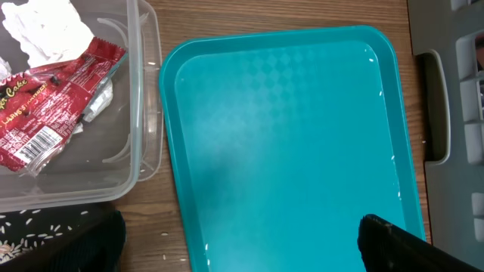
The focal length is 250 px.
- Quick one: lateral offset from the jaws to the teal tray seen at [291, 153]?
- About 5.9 cm right, I think.
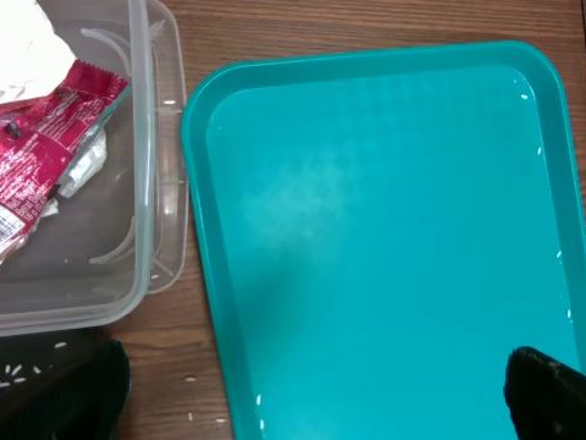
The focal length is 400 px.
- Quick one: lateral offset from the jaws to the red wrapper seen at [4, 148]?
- About 16.0 cm left, I think.
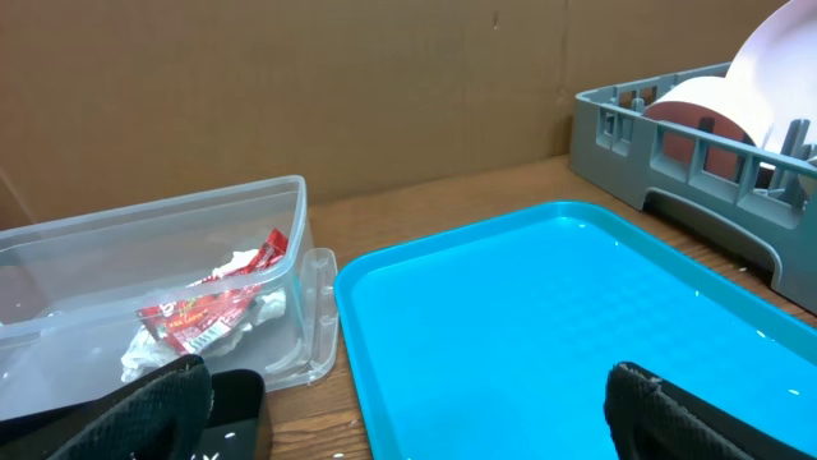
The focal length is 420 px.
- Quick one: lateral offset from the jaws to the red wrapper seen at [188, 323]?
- About 14.7 cm left, I think.
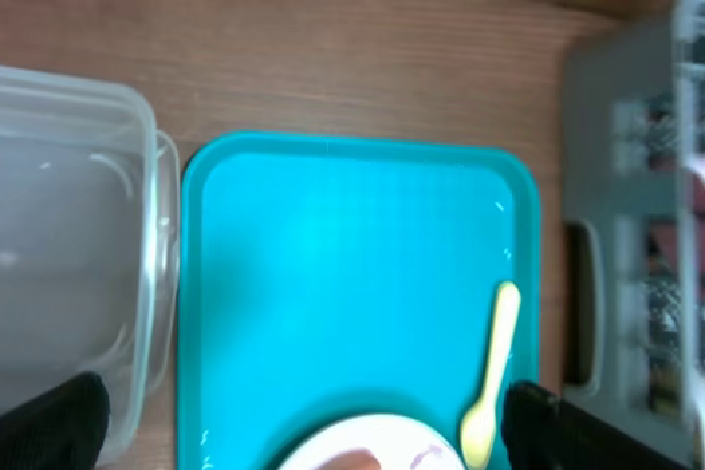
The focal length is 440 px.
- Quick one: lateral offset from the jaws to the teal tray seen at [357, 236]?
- About 4.1 cm right, I think.
